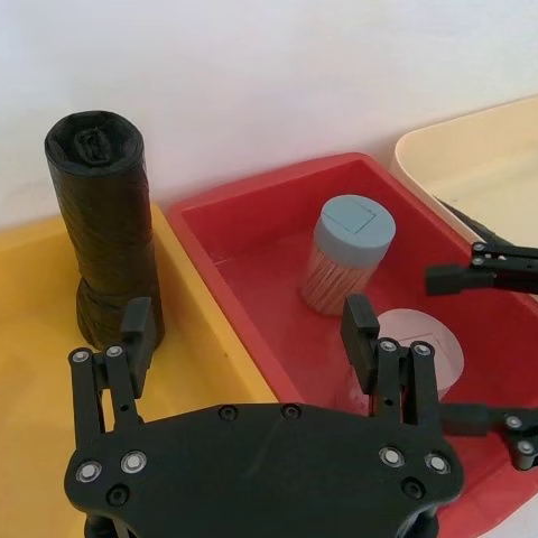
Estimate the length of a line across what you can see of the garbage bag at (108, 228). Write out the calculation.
Physical size ≈ 3.9 cm
Edges: (68, 233), (151, 224)
Apparent size = √((151 − 68)² + (233 − 224)²) = 83 px
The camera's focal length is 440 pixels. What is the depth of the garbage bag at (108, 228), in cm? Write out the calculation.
Distance = focal length × physical size / apparent size = 440 × 3.9 / 83 = 20.7 cm
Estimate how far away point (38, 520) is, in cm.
23.8
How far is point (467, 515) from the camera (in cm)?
19.3
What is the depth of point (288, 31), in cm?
27.2
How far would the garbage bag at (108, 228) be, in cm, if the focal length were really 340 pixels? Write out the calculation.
Distance = focal length × physical size / apparent size = 340 × 3.9 / 83 = 16.0 cm
